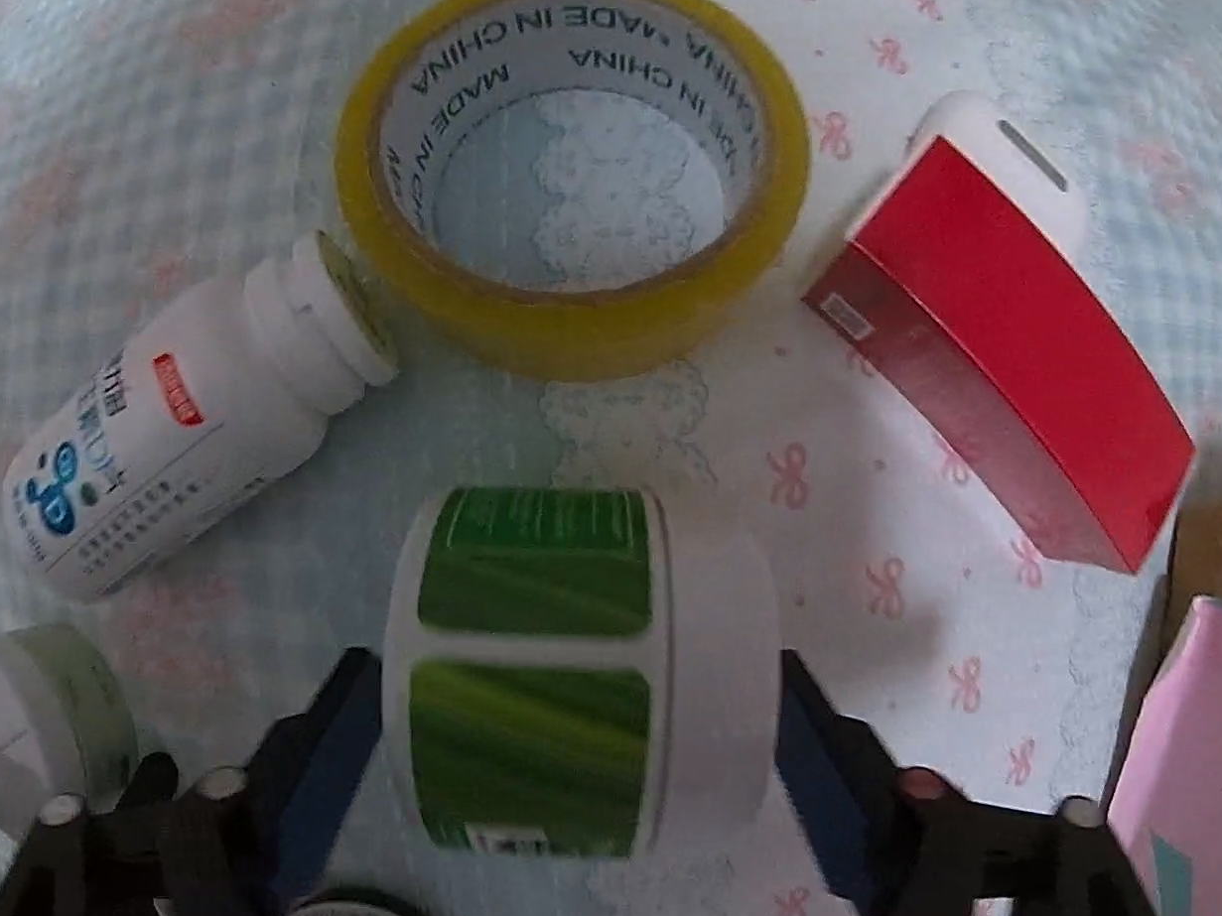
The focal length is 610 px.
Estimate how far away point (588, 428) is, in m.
0.13
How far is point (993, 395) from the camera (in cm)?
9.7
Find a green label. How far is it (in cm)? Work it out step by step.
Pixel: (518, 561)
Endpoints: (427, 558), (650, 565)
Apparent size = √((650 - 427)² + (565 - 558)²) = 223 px
Actual size ≈ 3.4 cm
Depth = focal length × actual size / apparent size = 610 × 3.4 / 223 = 9.3 cm
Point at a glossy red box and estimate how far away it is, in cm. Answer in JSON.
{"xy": [949, 288], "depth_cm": 9.4}
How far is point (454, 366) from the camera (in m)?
0.13
